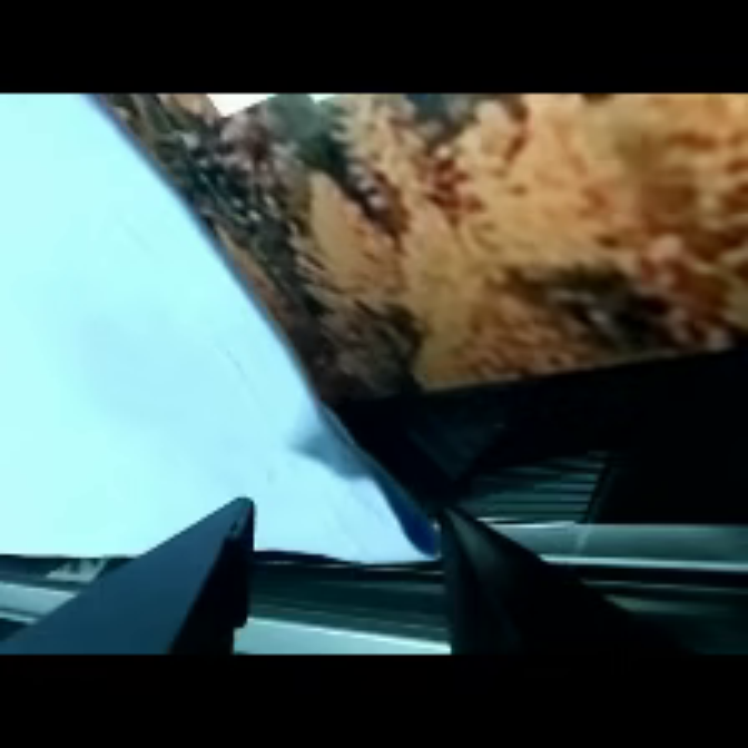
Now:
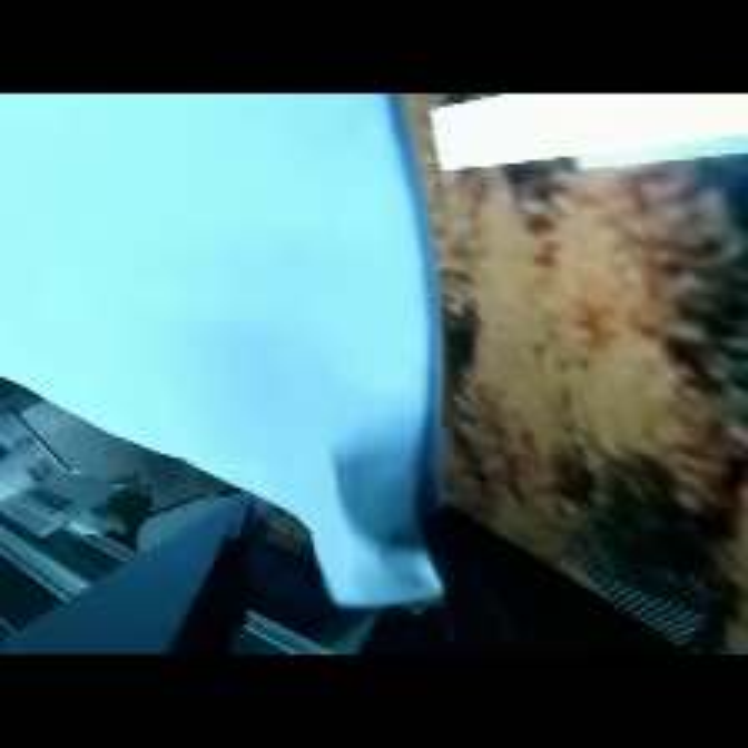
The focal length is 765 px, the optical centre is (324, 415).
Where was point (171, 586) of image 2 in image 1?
on the gripper
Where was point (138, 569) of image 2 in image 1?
on the gripper
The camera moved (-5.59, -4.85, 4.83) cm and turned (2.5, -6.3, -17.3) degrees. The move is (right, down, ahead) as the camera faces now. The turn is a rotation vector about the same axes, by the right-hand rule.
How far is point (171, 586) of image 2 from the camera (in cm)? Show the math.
In image 1: it moves with the camera, so can't triangulate
Depth by eye ≈ 11.6 cm
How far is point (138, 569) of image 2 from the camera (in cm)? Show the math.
In image 1: it moves with the camera, so can't triangulate
Depth by eye ≈ 12.4 cm
